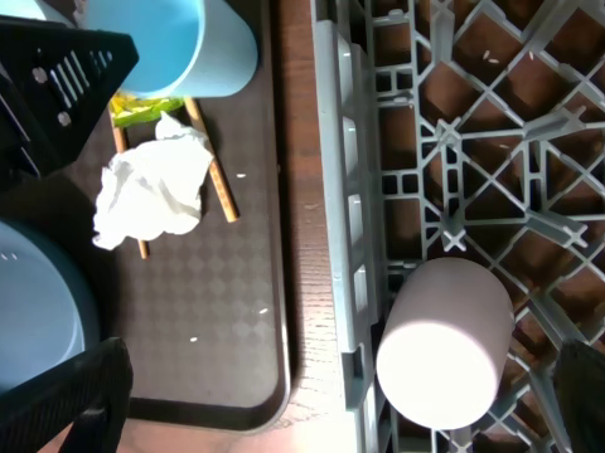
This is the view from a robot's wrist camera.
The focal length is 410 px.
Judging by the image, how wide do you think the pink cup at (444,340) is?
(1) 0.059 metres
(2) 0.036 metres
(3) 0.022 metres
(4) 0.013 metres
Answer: 1
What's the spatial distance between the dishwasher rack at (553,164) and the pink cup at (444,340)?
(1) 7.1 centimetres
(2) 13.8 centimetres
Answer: 2
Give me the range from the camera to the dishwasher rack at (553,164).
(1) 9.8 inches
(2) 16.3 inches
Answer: 1
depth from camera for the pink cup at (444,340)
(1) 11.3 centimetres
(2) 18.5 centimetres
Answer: 2
